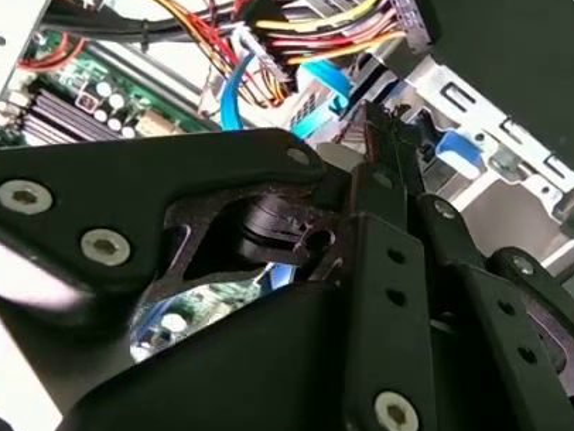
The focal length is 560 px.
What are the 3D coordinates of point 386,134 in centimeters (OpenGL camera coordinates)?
(2.6, 2.1, -14.5)

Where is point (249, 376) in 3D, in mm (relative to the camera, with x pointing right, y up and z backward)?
(-4, -20, -71)

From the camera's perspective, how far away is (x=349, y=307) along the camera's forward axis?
79 mm

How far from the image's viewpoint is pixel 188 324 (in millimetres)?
452

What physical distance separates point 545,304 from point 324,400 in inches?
2.42

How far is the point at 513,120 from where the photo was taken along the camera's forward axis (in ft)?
0.551

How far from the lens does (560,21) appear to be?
14.7 centimetres

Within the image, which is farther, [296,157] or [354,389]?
[296,157]

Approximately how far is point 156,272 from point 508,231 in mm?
219

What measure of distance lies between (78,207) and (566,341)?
9.0cm

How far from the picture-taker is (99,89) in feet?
1.090

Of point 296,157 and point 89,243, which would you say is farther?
point 296,157

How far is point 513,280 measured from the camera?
11.5 centimetres

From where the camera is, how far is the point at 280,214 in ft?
0.362

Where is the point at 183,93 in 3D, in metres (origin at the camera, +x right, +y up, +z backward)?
(-0.063, 0.075, -0.347)

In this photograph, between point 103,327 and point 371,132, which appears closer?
point 103,327

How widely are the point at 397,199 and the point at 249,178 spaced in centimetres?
3.4

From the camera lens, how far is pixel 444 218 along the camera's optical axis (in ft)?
0.405

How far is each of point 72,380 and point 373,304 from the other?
0.039m

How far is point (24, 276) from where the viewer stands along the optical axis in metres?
0.070

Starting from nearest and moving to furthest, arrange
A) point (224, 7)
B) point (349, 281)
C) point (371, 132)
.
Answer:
point (349, 281)
point (371, 132)
point (224, 7)

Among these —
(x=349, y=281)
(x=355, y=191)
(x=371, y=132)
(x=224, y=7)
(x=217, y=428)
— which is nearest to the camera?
(x=217, y=428)

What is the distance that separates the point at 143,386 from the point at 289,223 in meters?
0.053
